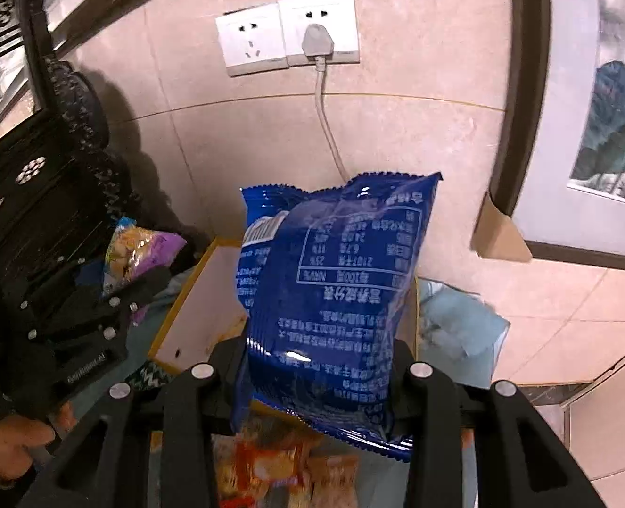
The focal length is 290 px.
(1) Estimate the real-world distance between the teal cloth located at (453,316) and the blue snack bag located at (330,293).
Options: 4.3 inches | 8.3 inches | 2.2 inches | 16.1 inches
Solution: 16.1 inches
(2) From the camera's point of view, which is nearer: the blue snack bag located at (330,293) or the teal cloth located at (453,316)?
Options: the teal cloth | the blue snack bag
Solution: the blue snack bag
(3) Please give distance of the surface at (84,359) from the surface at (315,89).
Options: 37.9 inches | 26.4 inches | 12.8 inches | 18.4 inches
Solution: 12.8 inches
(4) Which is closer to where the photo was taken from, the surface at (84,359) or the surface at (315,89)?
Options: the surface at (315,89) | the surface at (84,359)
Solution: the surface at (84,359)
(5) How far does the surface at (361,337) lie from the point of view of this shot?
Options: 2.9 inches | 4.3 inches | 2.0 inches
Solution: 2.9 inches
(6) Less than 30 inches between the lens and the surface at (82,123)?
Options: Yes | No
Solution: Yes
